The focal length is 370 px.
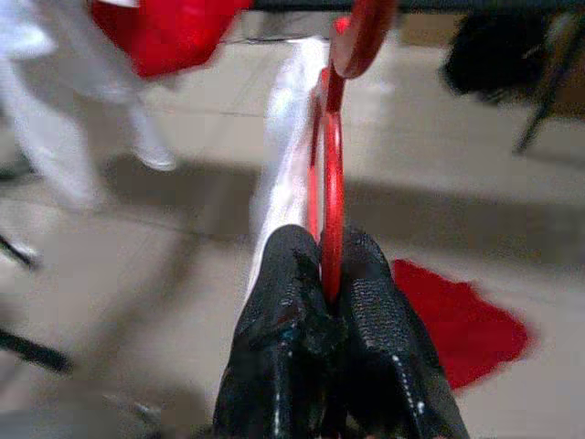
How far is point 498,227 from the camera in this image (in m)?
0.920

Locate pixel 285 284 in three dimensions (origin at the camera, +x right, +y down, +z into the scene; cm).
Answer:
(-0.1, 1.2, 6.4)

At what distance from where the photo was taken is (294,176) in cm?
12.7

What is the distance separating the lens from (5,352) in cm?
87.7

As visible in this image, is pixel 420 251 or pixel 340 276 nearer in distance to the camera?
pixel 340 276

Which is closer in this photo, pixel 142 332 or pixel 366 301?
pixel 366 301

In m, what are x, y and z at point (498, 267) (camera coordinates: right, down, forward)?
(0.489, 0.123, 0.861)

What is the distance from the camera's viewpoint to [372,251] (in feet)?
0.240

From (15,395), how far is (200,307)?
44.2 cm

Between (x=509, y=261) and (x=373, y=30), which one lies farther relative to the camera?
(x=509, y=261)

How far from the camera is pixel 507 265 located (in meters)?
0.862

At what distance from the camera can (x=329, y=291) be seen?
6.8 centimetres

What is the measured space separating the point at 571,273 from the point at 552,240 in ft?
0.294

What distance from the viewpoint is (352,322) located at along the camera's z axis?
0.198ft

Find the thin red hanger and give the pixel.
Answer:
[331,174]

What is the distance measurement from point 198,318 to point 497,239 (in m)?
0.756

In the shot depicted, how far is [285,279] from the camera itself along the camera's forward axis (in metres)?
0.065

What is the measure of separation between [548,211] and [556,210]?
0.060 ft

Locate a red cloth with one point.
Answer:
(456,320)
